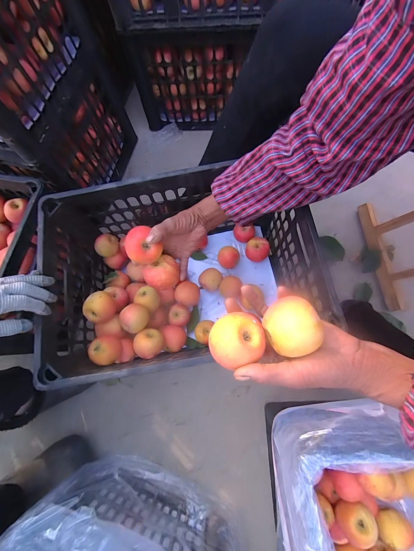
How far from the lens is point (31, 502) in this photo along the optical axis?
1.504ft

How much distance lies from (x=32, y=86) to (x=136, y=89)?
0.403 metres

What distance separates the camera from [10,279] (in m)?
0.369

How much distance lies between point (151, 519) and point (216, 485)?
0.142m

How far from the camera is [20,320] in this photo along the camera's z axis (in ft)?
1.172

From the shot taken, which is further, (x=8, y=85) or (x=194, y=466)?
(x=194, y=466)

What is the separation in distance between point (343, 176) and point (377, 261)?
1.321 feet

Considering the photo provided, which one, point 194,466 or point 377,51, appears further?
point 194,466

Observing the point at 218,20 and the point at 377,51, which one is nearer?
the point at 377,51

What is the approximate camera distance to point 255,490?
1.720 ft

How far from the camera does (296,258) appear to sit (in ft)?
1.557

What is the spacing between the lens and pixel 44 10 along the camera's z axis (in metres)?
0.424

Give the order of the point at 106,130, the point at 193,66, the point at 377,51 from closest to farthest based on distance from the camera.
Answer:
the point at 377,51 → the point at 193,66 → the point at 106,130

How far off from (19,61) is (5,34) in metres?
0.036

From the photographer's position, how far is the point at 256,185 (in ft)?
1.192

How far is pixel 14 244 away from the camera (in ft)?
1.396

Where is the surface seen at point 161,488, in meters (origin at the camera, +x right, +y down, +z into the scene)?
(-0.099, 0.463, 0.519)

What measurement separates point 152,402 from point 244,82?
0.680 meters

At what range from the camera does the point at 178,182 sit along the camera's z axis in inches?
17.76

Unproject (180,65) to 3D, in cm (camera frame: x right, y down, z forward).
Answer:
(-6.5, -52.8, 59.9)

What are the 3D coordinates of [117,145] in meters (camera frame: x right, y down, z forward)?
(-0.267, -0.389, 0.715)

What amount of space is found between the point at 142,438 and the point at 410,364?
0.572 meters

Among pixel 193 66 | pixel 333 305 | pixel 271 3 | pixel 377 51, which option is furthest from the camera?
pixel 193 66
